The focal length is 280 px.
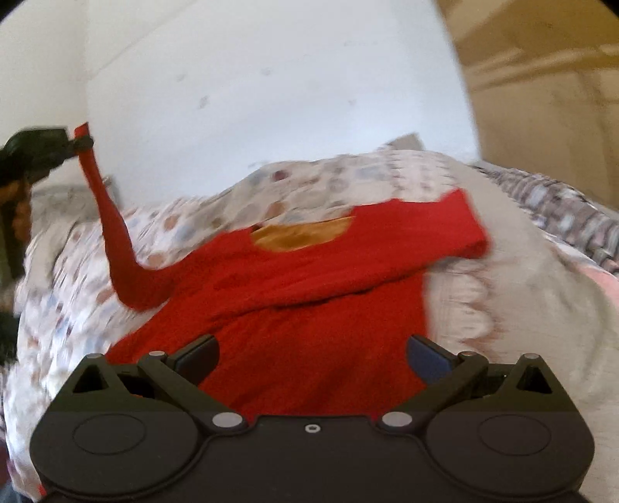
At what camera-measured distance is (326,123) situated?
134.5 cm

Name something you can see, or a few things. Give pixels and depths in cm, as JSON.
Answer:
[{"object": "patterned bedspread", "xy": [503, 310], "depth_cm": 18.6}, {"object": "small red sweater", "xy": [294, 294], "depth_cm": 28.3}]

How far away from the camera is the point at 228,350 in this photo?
0.244m

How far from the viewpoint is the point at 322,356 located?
0.646 ft

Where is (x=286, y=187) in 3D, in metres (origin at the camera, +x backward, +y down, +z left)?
(-0.656, -0.185, 0.063)

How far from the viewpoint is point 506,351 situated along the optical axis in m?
0.148

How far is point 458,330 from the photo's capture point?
0.607 feet

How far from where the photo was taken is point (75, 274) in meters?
0.667

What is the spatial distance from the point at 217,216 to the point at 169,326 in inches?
16.11

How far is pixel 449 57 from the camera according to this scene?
1.064m

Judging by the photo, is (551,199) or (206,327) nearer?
(206,327)

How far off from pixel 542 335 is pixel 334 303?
0.179 meters

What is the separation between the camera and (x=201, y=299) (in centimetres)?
35.7

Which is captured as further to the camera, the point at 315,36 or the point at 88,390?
the point at 315,36

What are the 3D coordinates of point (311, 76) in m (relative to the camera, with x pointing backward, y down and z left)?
(-1.246, -0.969, 0.010)

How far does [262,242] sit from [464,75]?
1359mm

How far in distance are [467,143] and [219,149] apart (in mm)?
1347

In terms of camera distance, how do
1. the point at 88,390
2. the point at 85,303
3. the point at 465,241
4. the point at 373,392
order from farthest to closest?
the point at 85,303 > the point at 465,241 > the point at 373,392 > the point at 88,390
